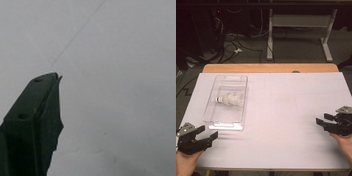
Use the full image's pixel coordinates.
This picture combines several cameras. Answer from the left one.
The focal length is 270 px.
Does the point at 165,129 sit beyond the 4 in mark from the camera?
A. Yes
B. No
A
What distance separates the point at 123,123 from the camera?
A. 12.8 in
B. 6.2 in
B
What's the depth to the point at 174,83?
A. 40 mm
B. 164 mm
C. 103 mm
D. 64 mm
B
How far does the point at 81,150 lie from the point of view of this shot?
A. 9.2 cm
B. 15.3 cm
B
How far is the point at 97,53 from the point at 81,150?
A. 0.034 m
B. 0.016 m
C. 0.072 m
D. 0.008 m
C
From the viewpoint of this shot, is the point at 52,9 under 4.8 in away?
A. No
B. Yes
A
